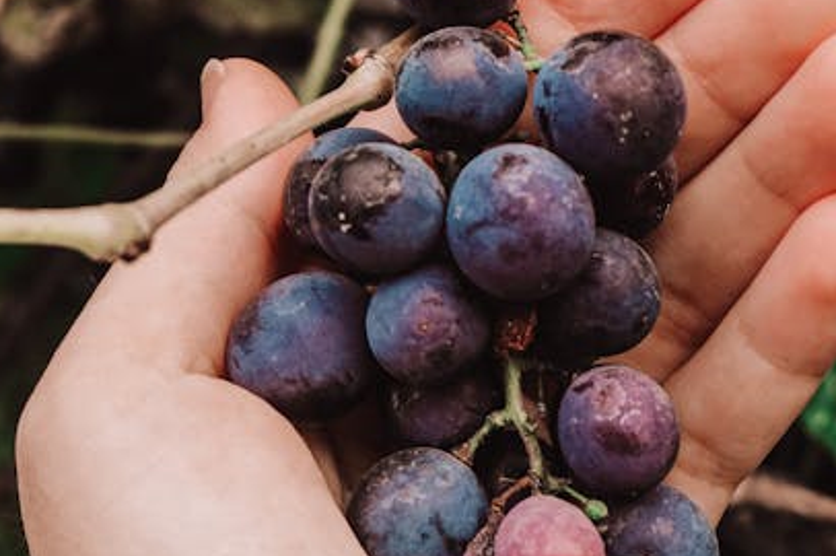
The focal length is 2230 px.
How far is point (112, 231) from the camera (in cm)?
26.2
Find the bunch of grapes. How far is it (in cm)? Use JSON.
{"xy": [501, 342], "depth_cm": 31.0}
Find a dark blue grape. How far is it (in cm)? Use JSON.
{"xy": [416, 519], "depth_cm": 30.3}
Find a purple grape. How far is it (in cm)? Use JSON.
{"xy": [519, 223], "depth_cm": 28.9}
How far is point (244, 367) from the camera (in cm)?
31.3
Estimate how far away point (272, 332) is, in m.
0.309
